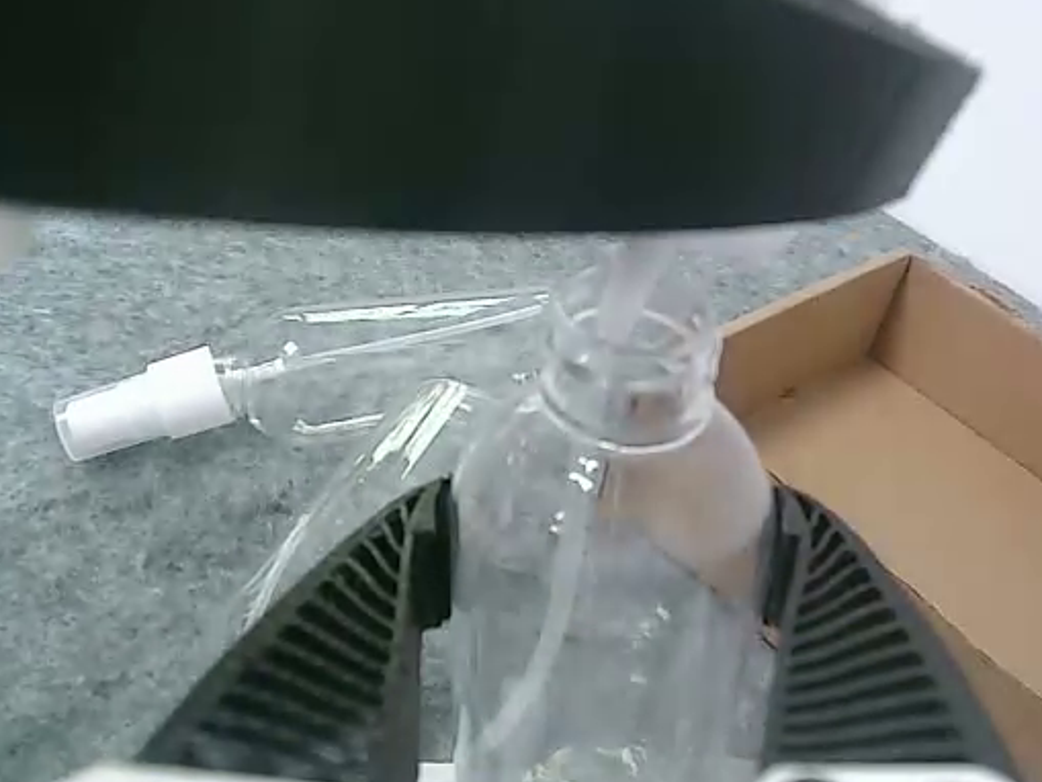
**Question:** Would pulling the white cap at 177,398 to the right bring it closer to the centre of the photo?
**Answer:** Yes

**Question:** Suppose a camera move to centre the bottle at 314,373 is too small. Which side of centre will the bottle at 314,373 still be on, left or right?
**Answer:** Left

